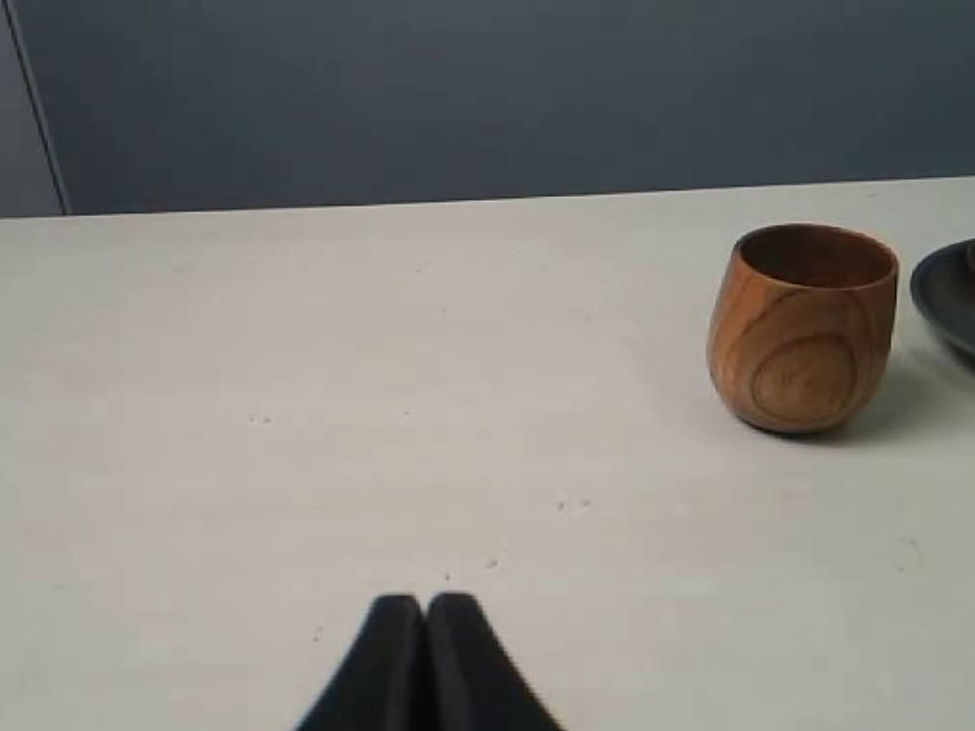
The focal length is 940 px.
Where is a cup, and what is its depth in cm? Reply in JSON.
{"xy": [804, 315], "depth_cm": 38.5}
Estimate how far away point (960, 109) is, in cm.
84.7
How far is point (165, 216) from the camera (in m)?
0.67
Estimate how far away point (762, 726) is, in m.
0.30
